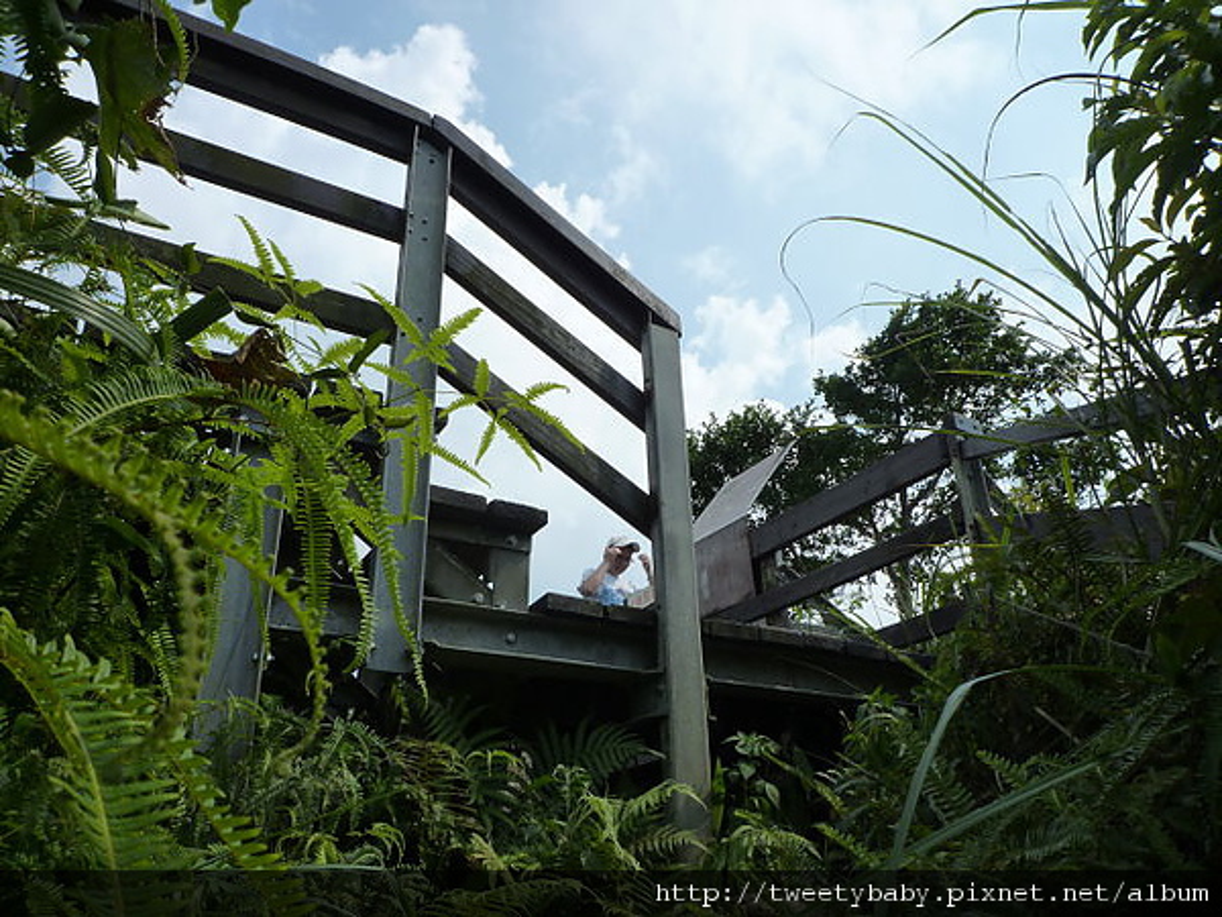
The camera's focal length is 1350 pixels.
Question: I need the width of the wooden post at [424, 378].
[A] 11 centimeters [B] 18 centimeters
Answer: A

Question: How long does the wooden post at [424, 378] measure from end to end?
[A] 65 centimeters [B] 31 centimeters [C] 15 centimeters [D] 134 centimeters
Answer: D

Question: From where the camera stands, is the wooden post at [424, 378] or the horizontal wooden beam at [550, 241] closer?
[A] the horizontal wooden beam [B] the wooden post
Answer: B

